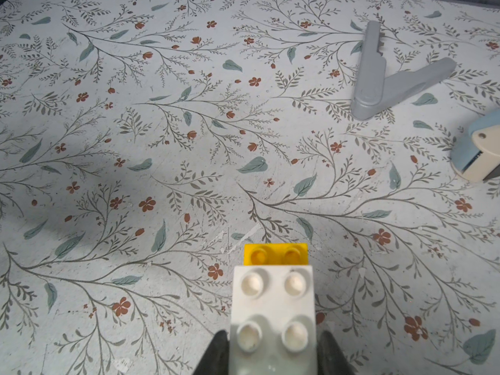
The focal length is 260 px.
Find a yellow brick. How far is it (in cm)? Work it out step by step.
Pixel: (273, 253)
Edges: (244, 254), (307, 253)
Apparent size = sqrt((307 - 244)^2 + (254 - 253)^2) = 63 px
Real size: about 2.6 cm
Depth = focal length * real size / apparent size = 260 * 2.6 / 63 = 10.7 cm
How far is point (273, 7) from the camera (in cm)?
41.1
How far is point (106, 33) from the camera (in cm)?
40.4
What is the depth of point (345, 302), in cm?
22.6
